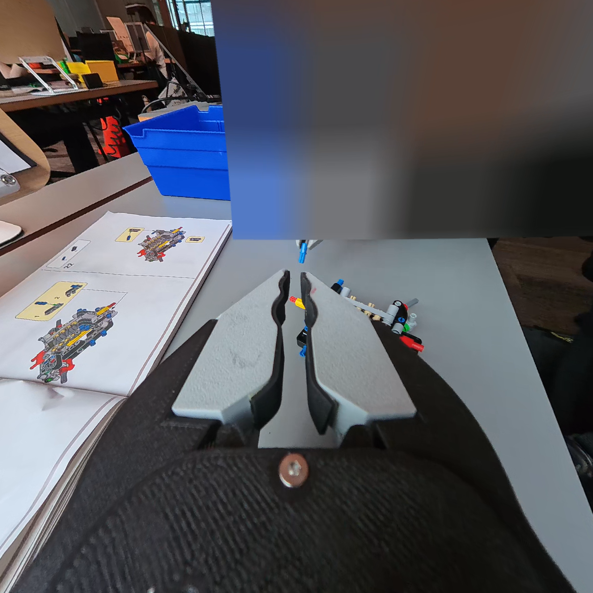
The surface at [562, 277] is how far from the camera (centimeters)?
136.1 cm
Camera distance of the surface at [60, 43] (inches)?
51.8 in
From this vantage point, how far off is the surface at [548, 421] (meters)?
0.168 m
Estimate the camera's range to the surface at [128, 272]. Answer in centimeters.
27.8 cm
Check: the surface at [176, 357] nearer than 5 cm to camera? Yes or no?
No
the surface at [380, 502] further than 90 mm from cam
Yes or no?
No
